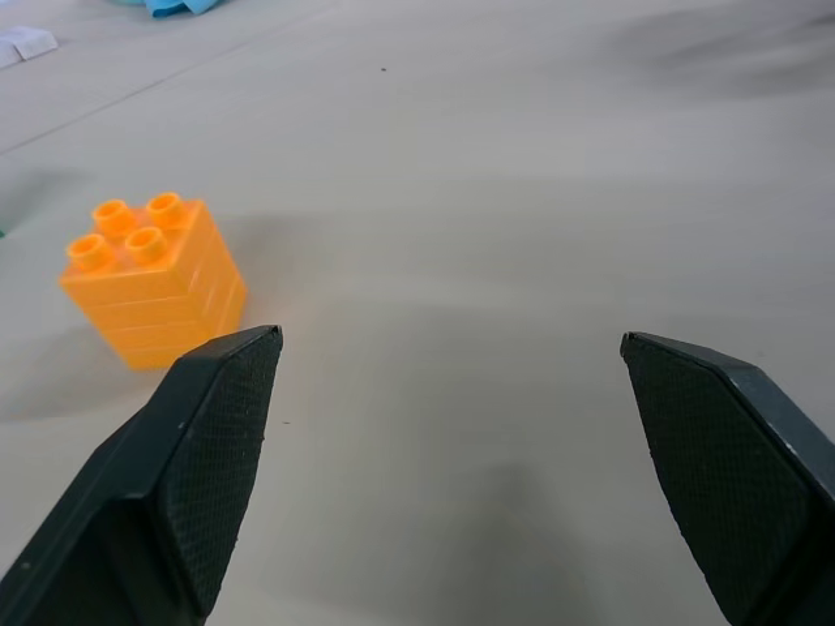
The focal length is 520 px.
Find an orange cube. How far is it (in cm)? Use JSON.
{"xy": [154, 279], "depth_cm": 13.4}
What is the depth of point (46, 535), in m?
0.05
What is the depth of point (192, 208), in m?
0.15
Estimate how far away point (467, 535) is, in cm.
10.4
